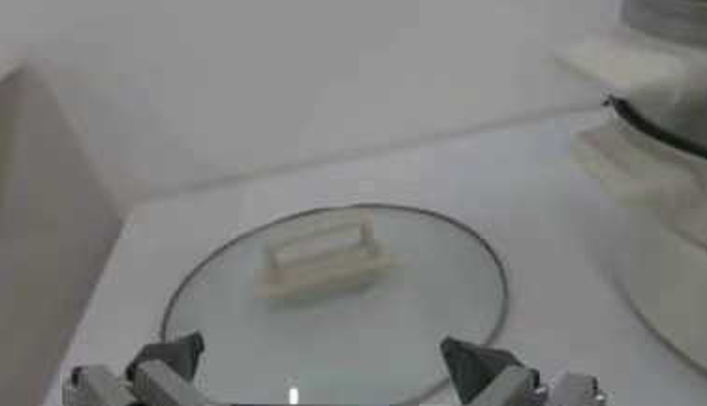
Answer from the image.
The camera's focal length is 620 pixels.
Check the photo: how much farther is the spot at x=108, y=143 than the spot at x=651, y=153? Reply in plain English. Relative to the spot at x=651, y=153, the spot at x=108, y=143 is further back by 36.2 centimetres.
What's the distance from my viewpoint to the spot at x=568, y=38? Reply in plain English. The distance from the camera to the spot at x=568, y=38 comes out to 70.7 centimetres.
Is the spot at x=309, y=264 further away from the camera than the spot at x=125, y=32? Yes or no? no
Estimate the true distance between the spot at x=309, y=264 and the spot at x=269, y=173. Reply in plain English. The distance from the spot at x=309, y=264 to the spot at x=269, y=173 is 27.6 centimetres.
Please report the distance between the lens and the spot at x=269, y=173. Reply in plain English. Measured from the camera, the spot at x=269, y=173 is 74.2 centimetres away.
